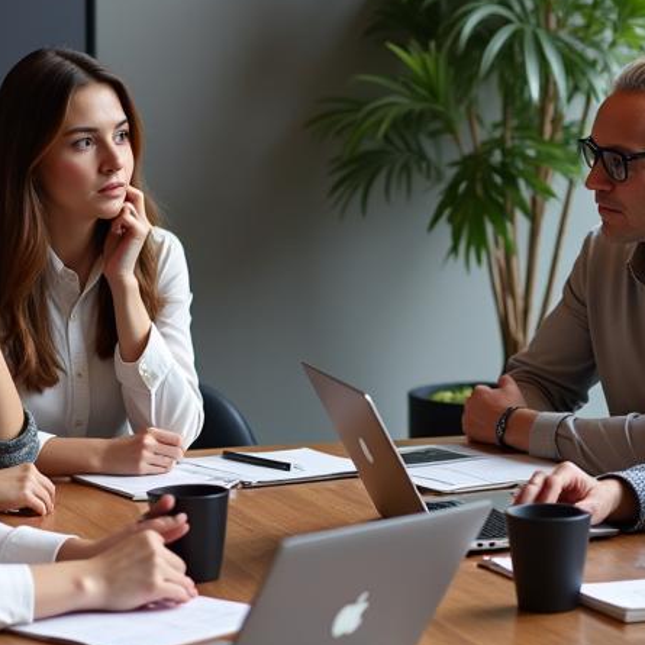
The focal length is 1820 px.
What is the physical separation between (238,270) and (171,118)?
42cm

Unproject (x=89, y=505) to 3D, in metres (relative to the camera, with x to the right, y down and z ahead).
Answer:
(-0.31, 0.24, 2.43)

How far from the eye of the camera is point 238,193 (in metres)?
4.66

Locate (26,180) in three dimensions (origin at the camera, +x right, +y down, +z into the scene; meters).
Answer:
(-0.49, -0.23, 3.02)

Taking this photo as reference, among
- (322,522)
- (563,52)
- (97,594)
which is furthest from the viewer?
(563,52)

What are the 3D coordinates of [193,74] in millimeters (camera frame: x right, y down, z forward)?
(-326, -626, 4595)

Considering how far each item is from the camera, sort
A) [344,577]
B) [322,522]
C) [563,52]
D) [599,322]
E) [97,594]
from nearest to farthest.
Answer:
1. [344,577]
2. [97,594]
3. [322,522]
4. [599,322]
5. [563,52]

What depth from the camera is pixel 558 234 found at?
451 centimetres

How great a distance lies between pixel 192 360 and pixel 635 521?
1082 millimetres

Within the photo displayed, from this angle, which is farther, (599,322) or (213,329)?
(213,329)

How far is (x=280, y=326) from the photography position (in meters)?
4.72

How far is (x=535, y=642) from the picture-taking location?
173 centimetres

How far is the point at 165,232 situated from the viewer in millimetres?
3119

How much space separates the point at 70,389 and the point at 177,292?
0.28 meters

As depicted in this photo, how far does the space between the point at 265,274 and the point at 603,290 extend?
1.80 meters

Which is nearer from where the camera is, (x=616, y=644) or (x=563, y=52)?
(x=616, y=644)

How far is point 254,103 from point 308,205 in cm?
30

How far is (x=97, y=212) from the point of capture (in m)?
3.02

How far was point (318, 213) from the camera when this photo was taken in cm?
472

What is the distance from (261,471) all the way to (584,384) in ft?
2.40

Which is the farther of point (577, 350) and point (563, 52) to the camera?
point (563, 52)

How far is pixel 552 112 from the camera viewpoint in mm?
4465

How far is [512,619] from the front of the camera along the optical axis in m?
1.81
